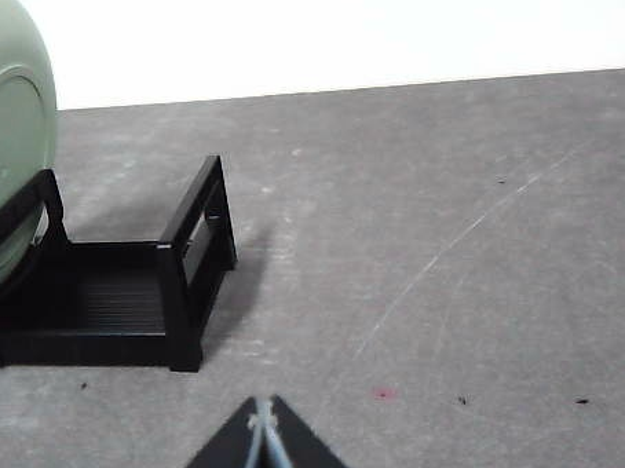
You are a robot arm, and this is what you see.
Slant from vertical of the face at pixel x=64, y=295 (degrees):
88
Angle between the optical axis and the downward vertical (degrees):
62
